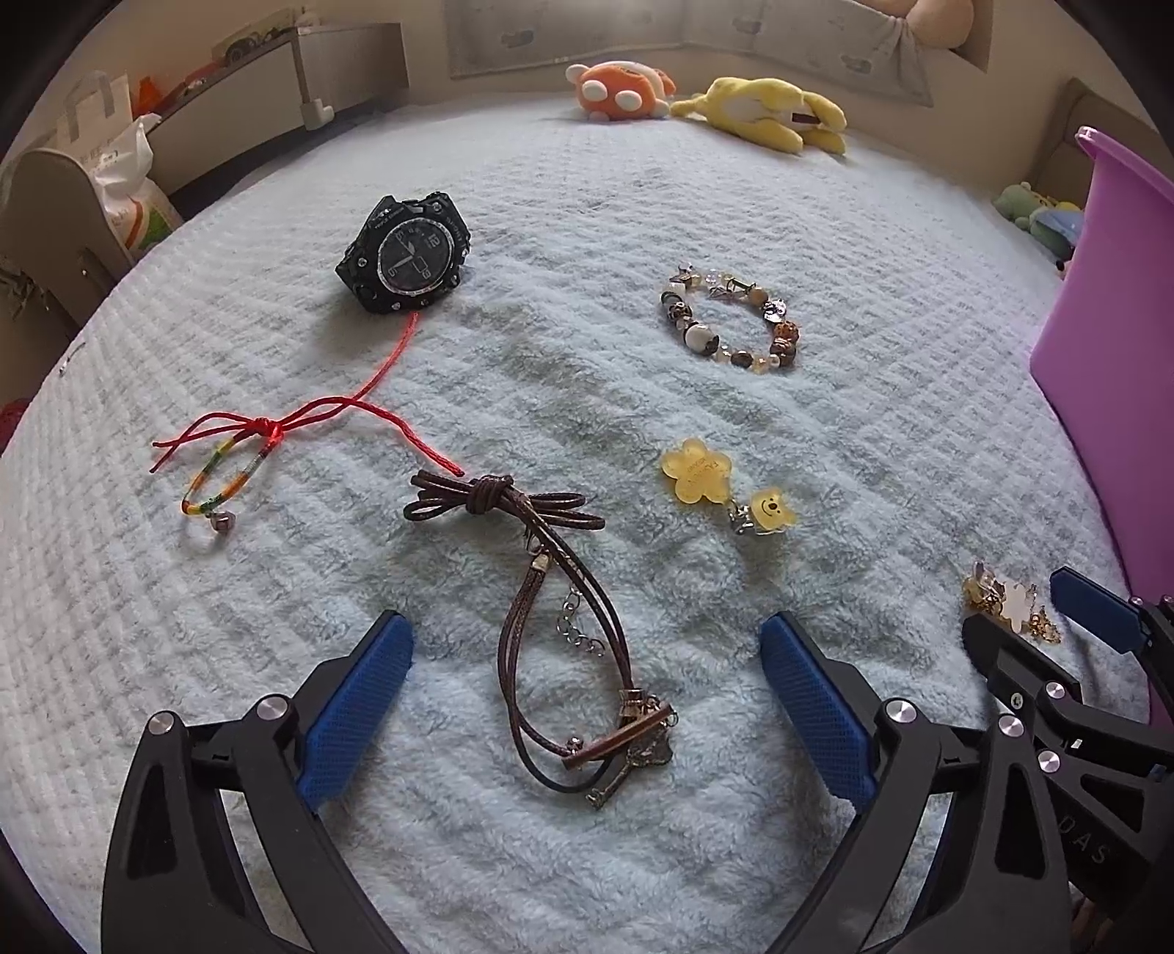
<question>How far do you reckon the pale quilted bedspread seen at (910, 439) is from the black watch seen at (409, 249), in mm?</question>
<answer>226 millimeters</answer>
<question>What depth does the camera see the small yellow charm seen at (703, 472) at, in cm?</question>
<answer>12.3 centimeters</answer>
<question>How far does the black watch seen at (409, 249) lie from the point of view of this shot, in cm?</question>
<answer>17.3 centimeters</answer>
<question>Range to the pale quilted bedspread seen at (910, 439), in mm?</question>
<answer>140 millimeters</answer>
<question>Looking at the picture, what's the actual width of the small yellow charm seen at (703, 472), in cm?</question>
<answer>2.0 centimeters</answer>
